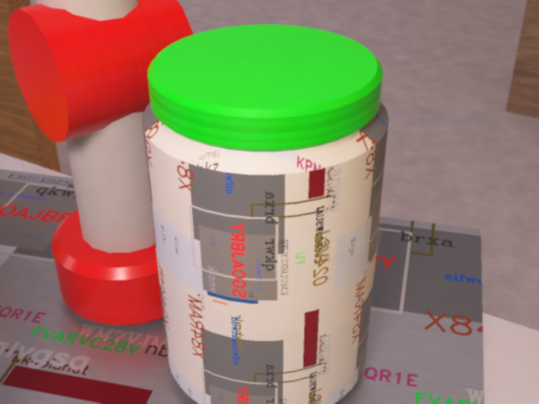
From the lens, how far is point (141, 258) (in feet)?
1.091

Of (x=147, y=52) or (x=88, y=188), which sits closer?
(x=147, y=52)

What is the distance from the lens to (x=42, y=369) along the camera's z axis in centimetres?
32.2

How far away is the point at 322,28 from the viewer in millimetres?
2994

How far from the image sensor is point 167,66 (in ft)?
0.818

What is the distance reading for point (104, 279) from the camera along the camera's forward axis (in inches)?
12.84

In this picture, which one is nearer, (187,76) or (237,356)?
(187,76)

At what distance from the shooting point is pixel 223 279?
25.2 centimetres

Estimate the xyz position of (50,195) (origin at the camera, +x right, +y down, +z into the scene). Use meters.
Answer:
(-0.136, -0.004, 0.445)

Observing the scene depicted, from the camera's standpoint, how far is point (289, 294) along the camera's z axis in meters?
0.254

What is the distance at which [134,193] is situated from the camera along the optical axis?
0.322 m

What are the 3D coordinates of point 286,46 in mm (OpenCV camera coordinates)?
(6, -57, 266)

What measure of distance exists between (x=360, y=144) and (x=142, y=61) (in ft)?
0.335

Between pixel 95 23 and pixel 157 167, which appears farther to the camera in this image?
pixel 95 23

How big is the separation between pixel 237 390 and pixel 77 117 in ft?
0.407

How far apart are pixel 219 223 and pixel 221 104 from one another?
0.041m

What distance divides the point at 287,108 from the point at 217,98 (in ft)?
0.075
